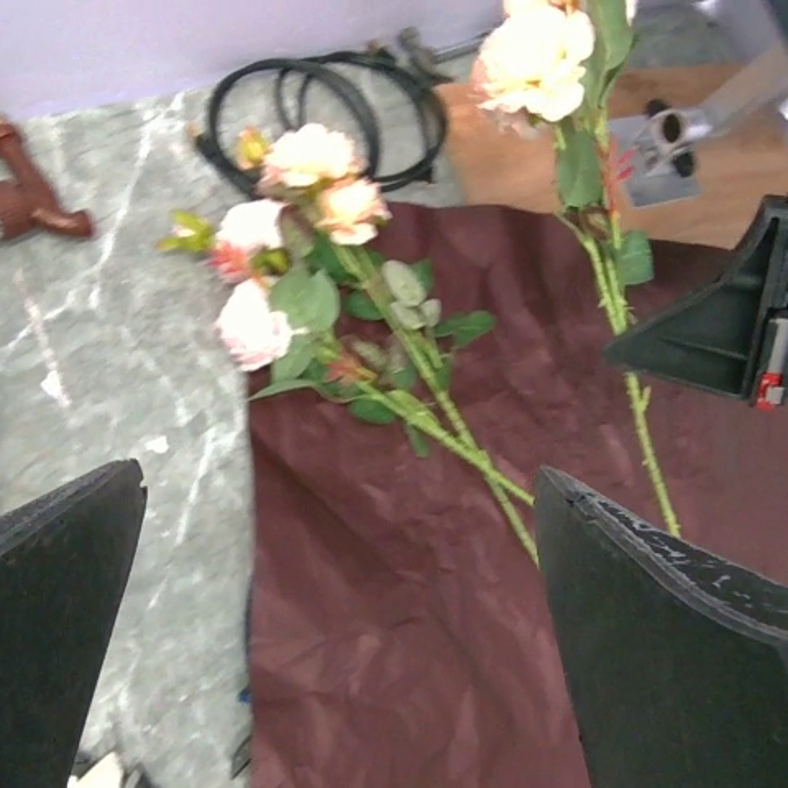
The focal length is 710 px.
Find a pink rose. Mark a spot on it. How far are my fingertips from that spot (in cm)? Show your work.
Where the fingertips would meet: pixel (335, 481), depth ≈ 14.9 cm
Pink rose: pixel (251, 327), depth ≈ 48.9 cm
Ahead = object depth − fingertip depth = 48.9 − 14.9 = 34.0 cm
Right of the fingertips ≈ -7.1 cm
Down from the fingertips ≈ -6.6 cm
Distance = √(ahead² + right² + down²) = √(34.0² + (-7.1)² + (-6.6)²) = 35.4 cm
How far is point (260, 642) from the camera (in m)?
0.45
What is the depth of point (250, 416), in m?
0.51
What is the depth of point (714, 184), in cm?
74.2
